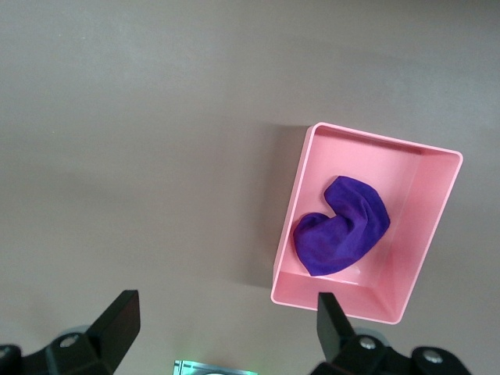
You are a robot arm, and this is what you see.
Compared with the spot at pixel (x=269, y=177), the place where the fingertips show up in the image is lower.
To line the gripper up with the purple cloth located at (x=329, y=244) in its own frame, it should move 158 millimetres right and 89 millimetres down.
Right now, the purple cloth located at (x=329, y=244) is 428 millimetres from the gripper tips.
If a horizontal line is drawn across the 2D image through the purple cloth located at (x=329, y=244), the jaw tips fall below it.
